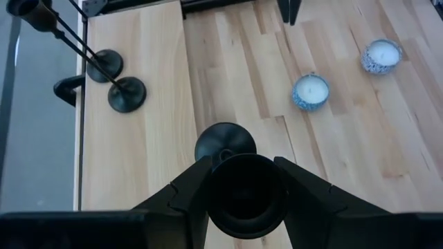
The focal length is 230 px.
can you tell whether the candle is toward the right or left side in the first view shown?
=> Right.
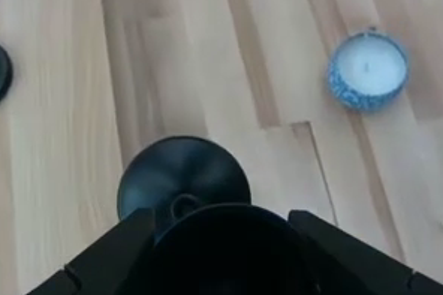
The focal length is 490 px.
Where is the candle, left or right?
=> Right.
